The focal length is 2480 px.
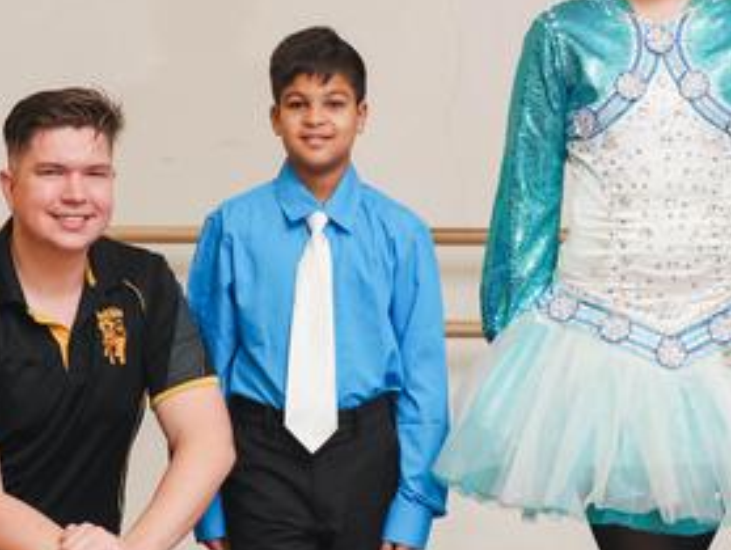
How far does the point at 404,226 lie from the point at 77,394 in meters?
0.46

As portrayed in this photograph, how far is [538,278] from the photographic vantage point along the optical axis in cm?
296

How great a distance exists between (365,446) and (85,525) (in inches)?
14.1

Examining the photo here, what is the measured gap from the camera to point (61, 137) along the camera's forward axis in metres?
2.86

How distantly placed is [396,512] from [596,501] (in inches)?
10.7

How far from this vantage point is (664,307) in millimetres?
2876

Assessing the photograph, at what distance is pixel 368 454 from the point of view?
293 centimetres

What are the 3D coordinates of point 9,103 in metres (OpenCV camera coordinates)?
(-0.84, -0.40, 5.89)

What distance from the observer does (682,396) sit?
283 centimetres

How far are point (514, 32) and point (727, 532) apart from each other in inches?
50.7

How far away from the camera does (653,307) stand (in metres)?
2.87

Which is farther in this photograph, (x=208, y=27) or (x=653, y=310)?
(x=208, y=27)

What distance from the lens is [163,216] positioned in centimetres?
586

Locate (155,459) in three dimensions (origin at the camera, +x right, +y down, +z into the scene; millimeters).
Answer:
(-497, 438, 5884)

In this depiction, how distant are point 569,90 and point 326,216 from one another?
0.33m

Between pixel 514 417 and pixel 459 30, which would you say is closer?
pixel 514 417

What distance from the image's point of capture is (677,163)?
2.89m

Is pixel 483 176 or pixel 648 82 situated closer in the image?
pixel 648 82

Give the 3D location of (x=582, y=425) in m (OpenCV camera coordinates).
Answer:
(0.25, 0.17, 2.82)

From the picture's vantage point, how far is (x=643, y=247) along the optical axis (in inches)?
113

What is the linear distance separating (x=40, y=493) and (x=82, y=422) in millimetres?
98
